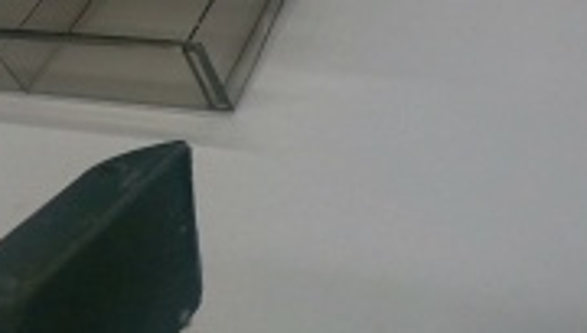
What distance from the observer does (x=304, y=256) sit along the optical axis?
19.7 centimetres

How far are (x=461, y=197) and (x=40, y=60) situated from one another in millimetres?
144

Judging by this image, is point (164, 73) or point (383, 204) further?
point (164, 73)

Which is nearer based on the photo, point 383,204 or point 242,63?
point 383,204

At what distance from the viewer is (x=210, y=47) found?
0.757 ft

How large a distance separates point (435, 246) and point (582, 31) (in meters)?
0.101

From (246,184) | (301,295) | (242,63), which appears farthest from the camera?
(242,63)

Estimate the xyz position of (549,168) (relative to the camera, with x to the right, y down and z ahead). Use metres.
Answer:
(0.074, 0.001, 0.197)

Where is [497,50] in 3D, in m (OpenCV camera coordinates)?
(0.070, -0.040, 0.234)

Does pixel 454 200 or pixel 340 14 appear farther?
pixel 340 14

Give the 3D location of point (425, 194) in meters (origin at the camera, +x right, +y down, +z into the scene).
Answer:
(0.038, 0.008, 0.201)

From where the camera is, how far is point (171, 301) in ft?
0.302

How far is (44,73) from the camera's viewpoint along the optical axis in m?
0.254

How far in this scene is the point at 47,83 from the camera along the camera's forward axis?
0.846ft

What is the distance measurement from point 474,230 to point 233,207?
7.1 centimetres

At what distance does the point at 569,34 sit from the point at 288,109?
0.100 metres

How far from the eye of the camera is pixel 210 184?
223 millimetres

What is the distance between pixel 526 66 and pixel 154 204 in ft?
0.563

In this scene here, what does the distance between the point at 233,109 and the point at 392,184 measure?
0.064 meters

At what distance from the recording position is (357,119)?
22.7 cm

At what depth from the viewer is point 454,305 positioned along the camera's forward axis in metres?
0.176

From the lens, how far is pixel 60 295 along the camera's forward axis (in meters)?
0.070

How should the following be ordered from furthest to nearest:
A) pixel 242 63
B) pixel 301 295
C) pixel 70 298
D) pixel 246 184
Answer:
pixel 242 63
pixel 246 184
pixel 301 295
pixel 70 298
